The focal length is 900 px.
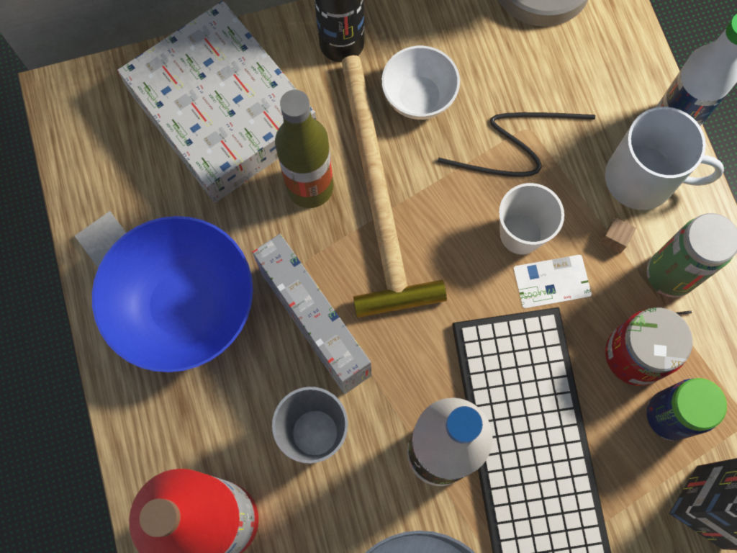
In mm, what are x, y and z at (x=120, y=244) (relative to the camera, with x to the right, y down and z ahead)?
(-293, -38, 1062)

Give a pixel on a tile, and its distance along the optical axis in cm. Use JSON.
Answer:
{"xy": [100, 237], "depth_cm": 111.6}

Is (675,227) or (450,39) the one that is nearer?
(675,227)

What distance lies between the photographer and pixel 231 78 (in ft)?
3.67

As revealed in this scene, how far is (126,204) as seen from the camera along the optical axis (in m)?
1.13

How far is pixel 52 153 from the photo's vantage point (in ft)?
3.79

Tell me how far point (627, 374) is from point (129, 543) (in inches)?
23.66

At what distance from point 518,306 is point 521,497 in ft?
0.75

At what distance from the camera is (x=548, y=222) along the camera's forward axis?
42.93 inches

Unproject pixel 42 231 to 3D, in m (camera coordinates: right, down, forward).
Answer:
(-0.683, -0.094, 1.886)

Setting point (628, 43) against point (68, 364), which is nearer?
point (628, 43)

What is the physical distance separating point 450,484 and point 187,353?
34.2cm

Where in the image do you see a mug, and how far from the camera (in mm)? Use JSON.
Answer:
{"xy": [661, 153], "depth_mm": 1144}

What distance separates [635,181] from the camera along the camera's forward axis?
1064mm

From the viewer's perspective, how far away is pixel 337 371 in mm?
980

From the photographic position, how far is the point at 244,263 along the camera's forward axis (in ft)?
3.46

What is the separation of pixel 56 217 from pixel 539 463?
662mm

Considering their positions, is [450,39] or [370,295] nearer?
[370,295]

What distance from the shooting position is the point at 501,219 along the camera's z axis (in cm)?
104.5
